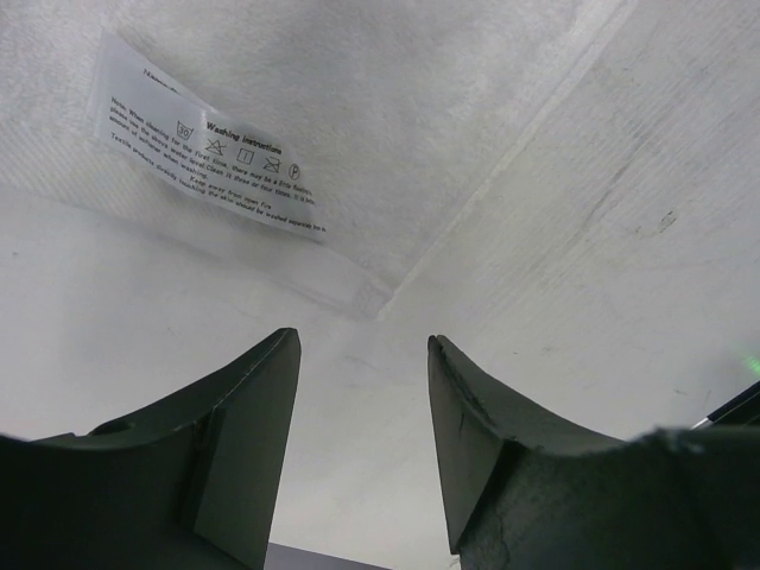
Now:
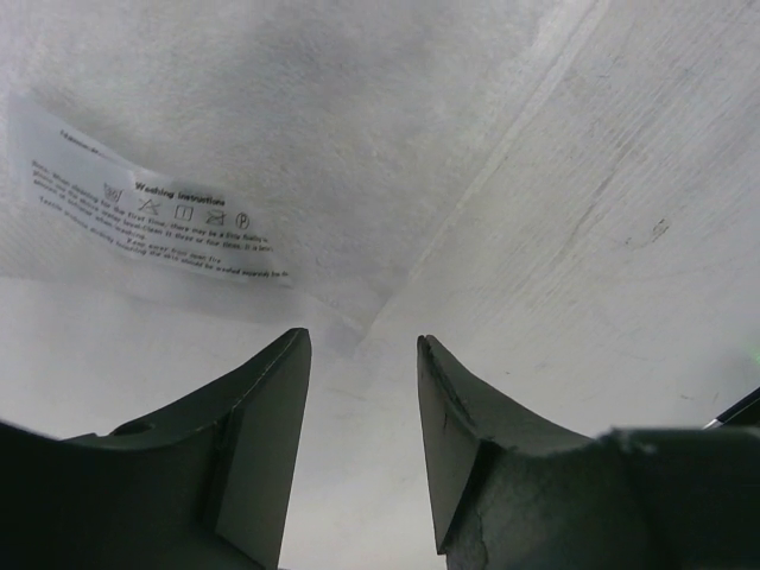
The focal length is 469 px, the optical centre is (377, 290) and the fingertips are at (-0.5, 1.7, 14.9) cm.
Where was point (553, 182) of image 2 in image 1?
[574, 166]
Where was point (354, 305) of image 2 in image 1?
[383, 267]
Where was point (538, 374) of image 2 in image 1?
[544, 357]
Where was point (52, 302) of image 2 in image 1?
[107, 237]
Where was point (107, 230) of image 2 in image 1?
[172, 168]
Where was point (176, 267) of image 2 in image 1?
[229, 210]
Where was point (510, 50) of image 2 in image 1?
[549, 34]
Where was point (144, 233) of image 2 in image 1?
[206, 172]
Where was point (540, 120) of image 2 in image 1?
[568, 105]
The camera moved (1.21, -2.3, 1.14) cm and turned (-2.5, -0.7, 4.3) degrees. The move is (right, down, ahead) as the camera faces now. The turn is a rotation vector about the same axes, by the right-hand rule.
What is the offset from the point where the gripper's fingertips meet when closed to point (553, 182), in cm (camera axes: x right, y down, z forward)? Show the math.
Match in image 1: (574, 166)
Lens distortion: small
With the camera's turn undone = (574, 166) rotated by (2.5, 0.7, -4.3) degrees = (573, 128)
Parallax in y = 128 − 182 = -54 px
Pixels from centre = 128 − 290 = -162 px
Depth = (focal length × move down − pixels from centre × move ahead) ÷ parallax = (469 × (-2.3) − (-162) × 1.14) ÷ (-54) = (-1078.7 − (-184.68)) ÷ (-54) = -894.02 ÷ (-54) = 16.6 cm
Right of the camera = (x − centre x) × depth ÷ focal length = (553 − 377) × 16.6 ÷ 469 = 6.2 cm
Down from the camera = (y − centre y) × depth ÷ focal length = (182 − 290) × 16.6 ÷ 469 = -3.8 cm
Offset = (right, down, depth) − fingertips = (6.2, -3.8, 16.6) − (-0.5, 1.7, 14.9) = (6.7, -5.5, 1.7) cm
Would the fingertips close on that exact spot? no
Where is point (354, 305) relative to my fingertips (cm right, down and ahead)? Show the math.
Match in image 1: (383, 267)
Lens distortion: small
With the camera's turn undone = (383, 267) rotated by (2.5, 0.7, -4.3) degrees = (386, 246)
Parallax in y = 246 − 305 = -59 px
Pixels from centre = 246 − 290 = -44 px
Depth = (focal length × move down − pixels from centre × move ahead) ÷ parallax = (469 × (-2.3) − (-44) × 1.14) ÷ (-59) = (-1078.7 − (-50.16)) ÷ (-59) = -1028.54 ÷ (-59) = 17.4 cm
Right of the camera = (x − centre x) × depth ÷ focal length = (354 − 377) × 17.4 ÷ 469 = -0.9 cm
Down from the camera = (y − centre y) × depth ÷ focal length = (305 − 290) × 17.4 ÷ 469 = 0.6 cm
Offset = (right, down, depth) − fingertips = (-0.9, 0.6, 17.4) − (-0.5, 1.7, 14.9) = (-0.4, -1.1, 2.5) cm
Would the fingertips close on that exact spot? no
